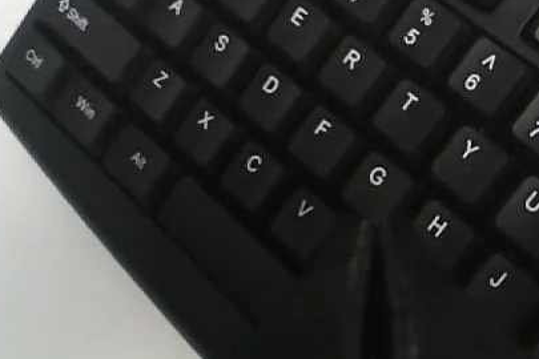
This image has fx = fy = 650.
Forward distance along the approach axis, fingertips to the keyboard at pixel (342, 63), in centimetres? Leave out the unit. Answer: 6.2
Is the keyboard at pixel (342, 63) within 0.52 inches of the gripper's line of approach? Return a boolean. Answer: false
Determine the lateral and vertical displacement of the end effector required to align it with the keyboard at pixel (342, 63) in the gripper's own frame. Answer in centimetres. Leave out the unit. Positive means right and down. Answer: [-0.7, -2.7]
